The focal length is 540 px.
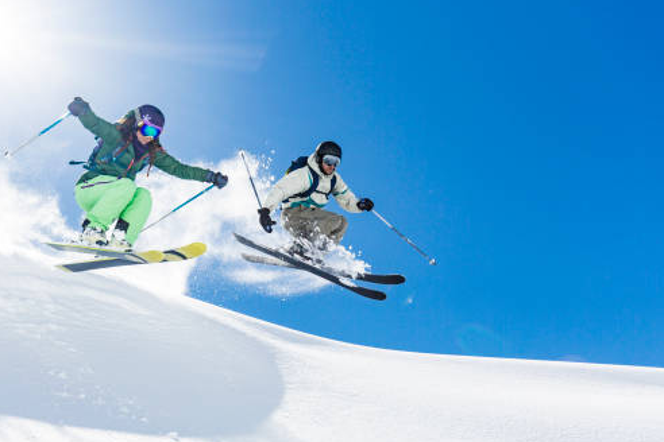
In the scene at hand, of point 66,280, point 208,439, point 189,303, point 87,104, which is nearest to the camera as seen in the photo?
point 208,439

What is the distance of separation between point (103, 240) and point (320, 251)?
3.81 m

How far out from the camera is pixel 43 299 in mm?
8175

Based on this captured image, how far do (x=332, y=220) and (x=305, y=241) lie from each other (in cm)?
64

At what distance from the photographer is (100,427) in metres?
4.92

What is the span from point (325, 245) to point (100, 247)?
13.0ft

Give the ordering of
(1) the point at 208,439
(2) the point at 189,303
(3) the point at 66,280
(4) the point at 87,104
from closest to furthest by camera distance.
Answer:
(1) the point at 208,439, (4) the point at 87,104, (3) the point at 66,280, (2) the point at 189,303

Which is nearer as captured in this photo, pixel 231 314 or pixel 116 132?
pixel 116 132

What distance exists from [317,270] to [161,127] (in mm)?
3691

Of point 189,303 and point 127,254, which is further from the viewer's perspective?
point 189,303

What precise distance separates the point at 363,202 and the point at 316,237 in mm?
1161

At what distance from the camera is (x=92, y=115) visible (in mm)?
7571

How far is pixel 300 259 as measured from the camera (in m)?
9.90

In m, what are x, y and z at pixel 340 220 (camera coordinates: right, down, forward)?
(0.16, -0.01, 10.12)

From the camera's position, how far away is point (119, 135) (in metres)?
7.95

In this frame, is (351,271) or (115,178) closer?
(115,178)

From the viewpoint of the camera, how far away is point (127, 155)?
26.6 ft

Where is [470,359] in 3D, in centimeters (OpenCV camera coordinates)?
(352, 354, 1406)

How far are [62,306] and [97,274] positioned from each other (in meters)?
2.54

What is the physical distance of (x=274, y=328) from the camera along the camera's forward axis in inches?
536

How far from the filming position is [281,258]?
9.85 metres

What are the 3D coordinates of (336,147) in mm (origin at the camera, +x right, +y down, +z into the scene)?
(79, -1293, 9614)

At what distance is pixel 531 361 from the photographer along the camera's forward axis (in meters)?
14.4
